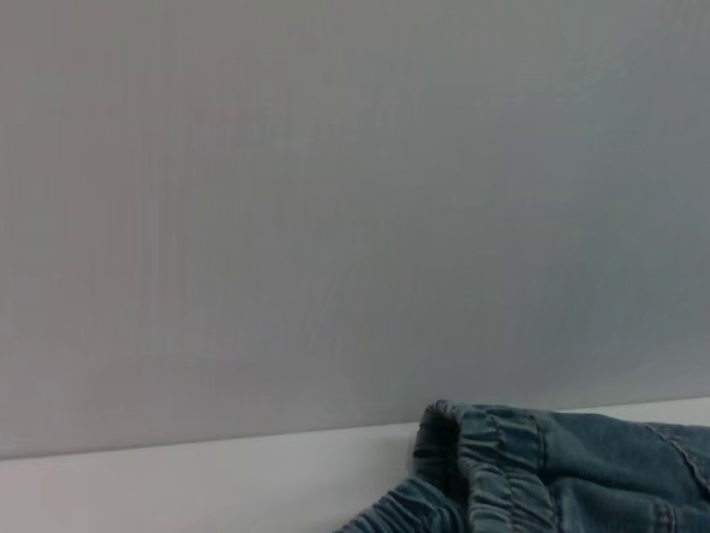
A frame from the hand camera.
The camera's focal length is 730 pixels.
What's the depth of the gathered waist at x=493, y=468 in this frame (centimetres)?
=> 29.0
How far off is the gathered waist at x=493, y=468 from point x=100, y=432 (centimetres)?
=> 17.8
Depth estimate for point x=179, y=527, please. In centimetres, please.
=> 30.8
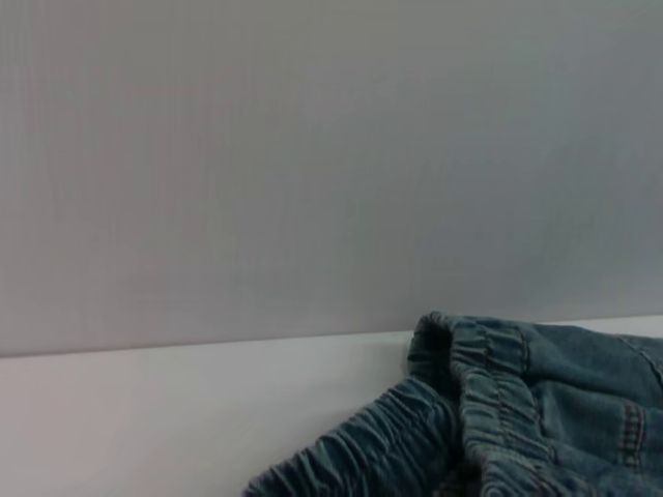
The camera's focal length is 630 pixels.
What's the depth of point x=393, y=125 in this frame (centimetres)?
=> 29.5
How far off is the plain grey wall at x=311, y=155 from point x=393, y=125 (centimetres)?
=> 4.1
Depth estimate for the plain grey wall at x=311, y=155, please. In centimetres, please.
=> 29.5
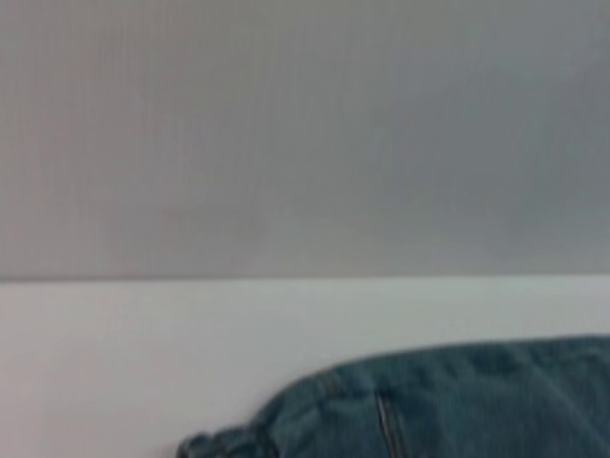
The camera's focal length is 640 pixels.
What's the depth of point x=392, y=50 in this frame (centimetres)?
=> 35.9
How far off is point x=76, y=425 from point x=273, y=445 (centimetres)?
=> 10.4
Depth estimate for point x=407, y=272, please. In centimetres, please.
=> 47.3
